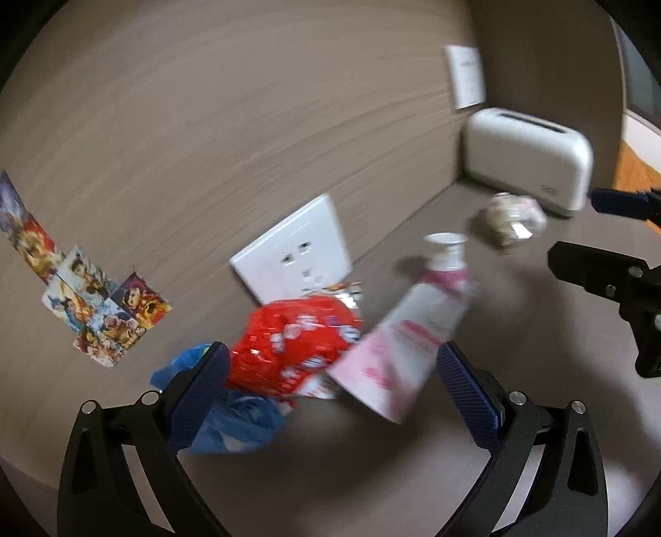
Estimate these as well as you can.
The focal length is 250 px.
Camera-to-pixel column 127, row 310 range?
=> In this image, the depth of pixel column 127, row 310 is roughly 13.1 cm.
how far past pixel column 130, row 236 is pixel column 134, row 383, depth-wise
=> The additional distance from the camera to pixel column 134, row 383, beyond pixel column 130, row 236, is 3.5 cm.
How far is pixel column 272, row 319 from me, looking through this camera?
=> From where the picture was taken, pixel column 272, row 319 is about 15.7 cm away.
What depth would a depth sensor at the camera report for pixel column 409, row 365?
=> The range from the camera to pixel column 409, row 365 is 15.8 cm.
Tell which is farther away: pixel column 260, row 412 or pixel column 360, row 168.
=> Comparing pixel column 360, row 168 and pixel column 260, row 412, the more distant object is pixel column 360, row 168.
